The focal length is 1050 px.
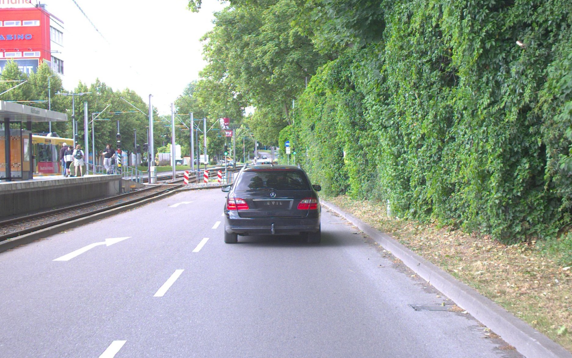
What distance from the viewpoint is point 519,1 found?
15.2 metres

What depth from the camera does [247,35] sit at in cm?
5499

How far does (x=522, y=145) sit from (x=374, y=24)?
7397mm

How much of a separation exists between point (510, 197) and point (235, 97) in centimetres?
5680

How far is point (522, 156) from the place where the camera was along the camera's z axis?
48.3ft

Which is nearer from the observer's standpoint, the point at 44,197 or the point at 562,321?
the point at 562,321

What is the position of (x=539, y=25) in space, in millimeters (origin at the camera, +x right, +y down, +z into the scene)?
(3492, -2097, 14373)

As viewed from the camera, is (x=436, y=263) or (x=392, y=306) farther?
(x=436, y=263)

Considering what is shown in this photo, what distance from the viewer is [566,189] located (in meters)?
14.8

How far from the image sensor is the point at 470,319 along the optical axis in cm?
1031

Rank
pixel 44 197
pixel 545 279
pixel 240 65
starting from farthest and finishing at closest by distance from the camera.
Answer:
pixel 240 65 > pixel 44 197 > pixel 545 279

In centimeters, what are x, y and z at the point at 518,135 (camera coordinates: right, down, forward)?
(322, -60, 1452)

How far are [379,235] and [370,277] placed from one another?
6859 mm

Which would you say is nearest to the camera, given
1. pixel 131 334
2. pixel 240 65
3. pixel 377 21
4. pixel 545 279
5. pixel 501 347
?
pixel 501 347

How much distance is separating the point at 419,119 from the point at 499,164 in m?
3.10

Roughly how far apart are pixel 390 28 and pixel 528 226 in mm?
7717

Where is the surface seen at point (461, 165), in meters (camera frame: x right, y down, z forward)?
(2.92, -0.22, 17.34)

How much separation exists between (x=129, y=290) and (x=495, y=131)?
5.77 metres

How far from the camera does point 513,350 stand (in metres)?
8.59

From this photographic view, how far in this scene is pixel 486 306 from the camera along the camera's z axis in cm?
1011

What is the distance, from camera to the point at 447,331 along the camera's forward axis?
9594 millimetres

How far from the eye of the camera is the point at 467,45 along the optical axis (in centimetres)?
1506

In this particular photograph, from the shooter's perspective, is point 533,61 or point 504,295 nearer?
point 504,295
